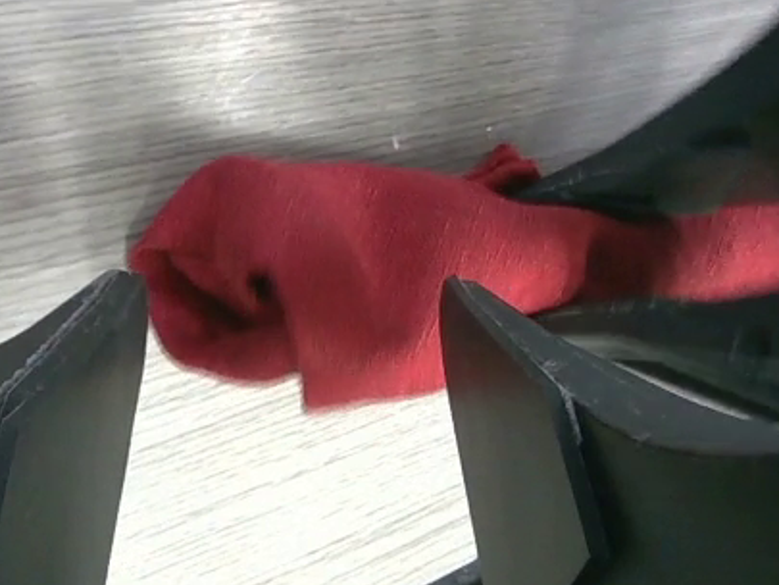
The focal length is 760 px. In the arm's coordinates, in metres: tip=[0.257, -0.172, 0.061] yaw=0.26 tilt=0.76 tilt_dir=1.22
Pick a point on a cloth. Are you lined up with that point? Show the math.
Cloth: pixel (283, 270)
Going straight down, the gripper lands at: (248, 262)
Offset right in the picture ≈ 0.006 m
Offset up in the picture ≈ -0.002 m
Picture right, in the arm's axes = (cos(yaw), sin(yaw)) = (cos(0.26), sin(0.26)) = (0.966, 0.257)
Picture up, in the arm's axes = (-sin(yaw), cos(yaw)) = (-0.257, 0.966)
Move = offset right · picture right + offset up · picture up = 0.006 · (0.966, 0.257) + (-0.002) · (-0.257, 0.966) = (0.006, 0.000) m
New position = tip + move = (0.257, -0.172) + (0.006, 0.000) = (0.263, -0.172) m
Length of the move = √(0.006² + 0.000²) = 0.006 m
Lined up (within 0.02 m)? 0.006 < 0.02, so yes
